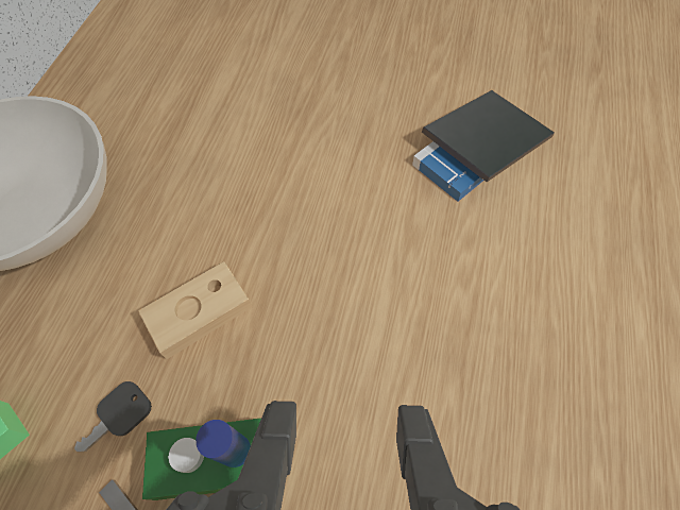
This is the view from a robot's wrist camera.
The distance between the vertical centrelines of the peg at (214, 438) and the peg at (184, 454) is 1 inch.
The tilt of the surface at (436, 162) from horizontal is 0°.
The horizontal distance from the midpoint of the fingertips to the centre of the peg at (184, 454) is 3 inches.
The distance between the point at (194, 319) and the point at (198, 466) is 3 inches.
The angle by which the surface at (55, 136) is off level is 52°.
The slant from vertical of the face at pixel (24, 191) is 90°.
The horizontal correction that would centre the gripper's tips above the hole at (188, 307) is 5 inches.
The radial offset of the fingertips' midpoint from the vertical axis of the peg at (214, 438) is 2 inches.
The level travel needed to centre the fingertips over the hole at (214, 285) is 5 inches.
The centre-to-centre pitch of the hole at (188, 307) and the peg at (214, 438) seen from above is 4 inches.
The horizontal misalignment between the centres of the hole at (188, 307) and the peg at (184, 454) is 3 inches.
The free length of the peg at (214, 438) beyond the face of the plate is 2 inches.
